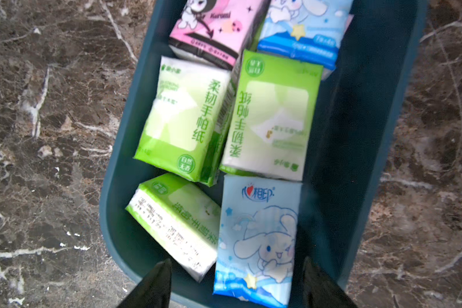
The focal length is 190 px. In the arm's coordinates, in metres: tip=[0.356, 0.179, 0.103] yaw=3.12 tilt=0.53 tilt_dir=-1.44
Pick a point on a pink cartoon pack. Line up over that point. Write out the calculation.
Pink cartoon pack: pixel (224, 9)
Where the gripper would land: (240, 245)
Error right in the picture ≈ -0.011 m
Error up in the picture ≈ 0.147 m
Picture right, in the arm's axes = (cos(yaw), sin(yaw)) = (cos(3.12), sin(3.12)) = (-1.000, 0.022)
Picture up, in the arm's axes = (-sin(yaw), cos(yaw)) = (-0.022, -1.000)
Move = error right * picture right + error up * picture up = -0.011 * (-1.000, 0.022) + 0.147 * (-0.022, -1.000) = (0.008, -0.147) m
New position = tip + move = (0.356, 0.179) + (0.008, -0.147) = (0.364, 0.032) m
Length of the move = sqrt(0.008^2 + (-0.147)^2) = 0.147 m
Lined up before the move (within 0.02 m)? 0.147 >= 0.02, so no
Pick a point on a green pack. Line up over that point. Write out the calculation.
Green pack: pixel (176, 212)
Where the gripper would land: (240, 245)
Error right in the picture ≈ -0.046 m
Error up in the picture ≈ 0.017 m
Picture right, in the arm's axes = (cos(yaw), sin(yaw)) = (cos(3.12), sin(3.12)) = (-1.000, 0.022)
Picture up, in the arm's axes = (-sin(yaw), cos(yaw)) = (-0.022, -1.000)
Move = error right * picture right + error up * picture up = -0.046 * (-1.000, 0.022) + 0.017 * (-0.022, -1.000) = (0.046, -0.018) m
New position = tip + move = (0.356, 0.179) + (0.046, -0.018) = (0.402, 0.161) m
Length of the move = sqrt(0.046^2 + (-0.018)^2) = 0.049 m
Lined up before the move (within 0.02 m)? 0.049 >= 0.02, so no
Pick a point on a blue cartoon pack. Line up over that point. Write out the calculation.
Blue cartoon pack: pixel (259, 201)
Where the gripper would land: (240, 245)
Error right in the picture ≈ 0.012 m
Error up in the picture ≈ 0.026 m
Picture right, in the arm's axes = (cos(yaw), sin(yaw)) = (cos(3.12), sin(3.12)) = (-1.000, 0.022)
Picture up, in the arm's axes = (-sin(yaw), cos(yaw)) = (-0.022, -1.000)
Move = error right * picture right + error up * picture up = 0.012 * (-1.000, 0.022) + 0.026 * (-0.022, -1.000) = (-0.013, -0.026) m
New position = tip + move = (0.356, 0.179) + (-0.013, -0.026) = (0.343, 0.153) m
Length of the move = sqrt((-0.013)^2 + (-0.026)^2) = 0.029 m
Lined up before the move (within 0.02 m)? 0.029 >= 0.02, so no
